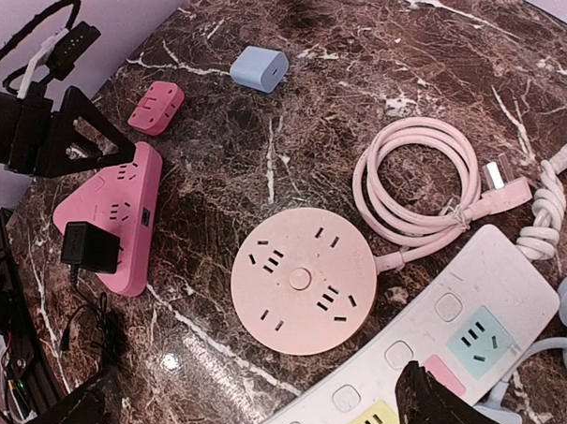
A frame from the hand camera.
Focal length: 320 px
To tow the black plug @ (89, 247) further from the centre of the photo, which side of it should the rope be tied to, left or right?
Left.
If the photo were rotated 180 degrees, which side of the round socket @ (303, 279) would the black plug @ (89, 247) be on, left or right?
Right.
